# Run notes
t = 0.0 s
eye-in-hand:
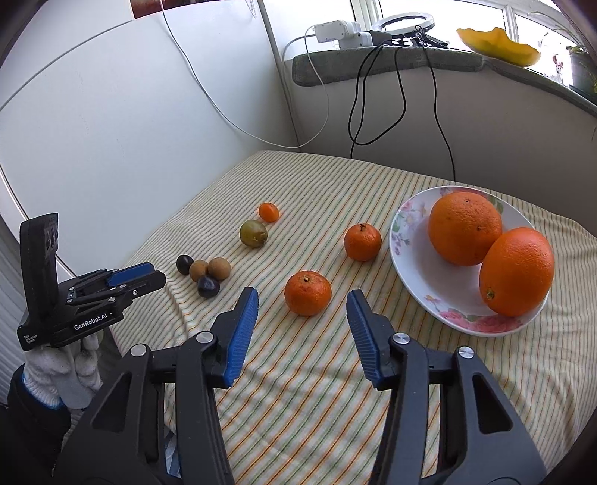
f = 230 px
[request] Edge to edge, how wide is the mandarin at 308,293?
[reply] It measures about 4 centimeters.
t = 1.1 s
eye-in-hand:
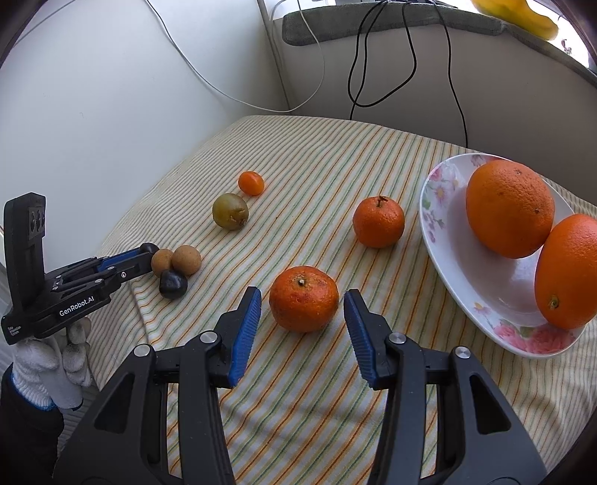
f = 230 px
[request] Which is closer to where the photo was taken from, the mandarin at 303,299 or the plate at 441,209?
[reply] The mandarin, I think.
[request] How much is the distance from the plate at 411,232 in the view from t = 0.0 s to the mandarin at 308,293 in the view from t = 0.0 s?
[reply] Best guess: 12 centimeters.
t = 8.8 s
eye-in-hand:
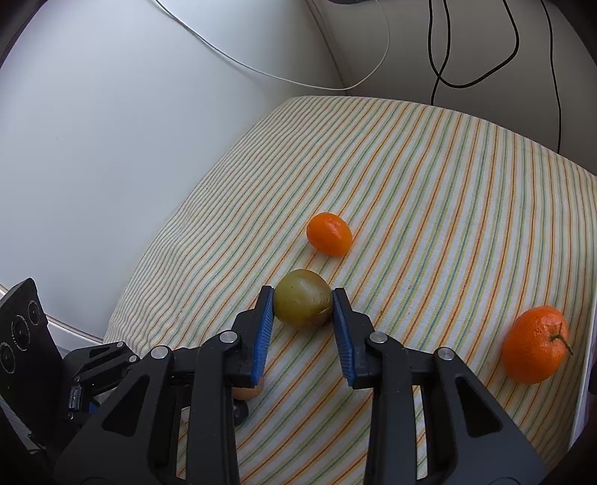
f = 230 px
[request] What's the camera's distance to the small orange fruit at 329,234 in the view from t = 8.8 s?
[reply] About 12 centimeters.
